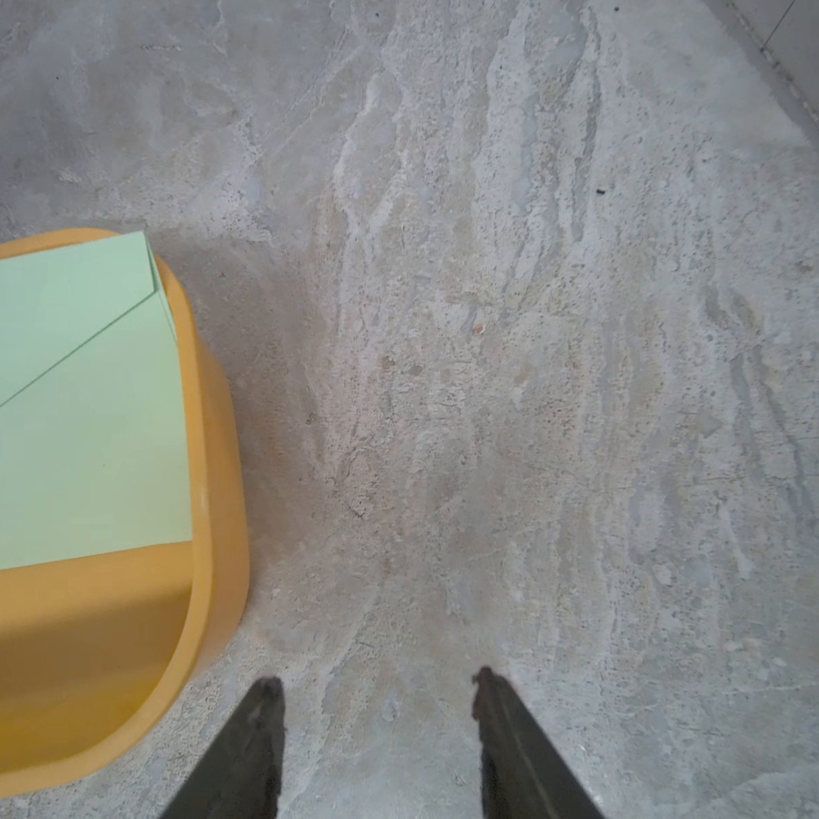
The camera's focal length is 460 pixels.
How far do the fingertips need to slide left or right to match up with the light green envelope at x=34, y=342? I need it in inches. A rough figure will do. left 5 inches
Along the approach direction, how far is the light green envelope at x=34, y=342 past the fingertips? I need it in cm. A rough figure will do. approximately 9 centimeters
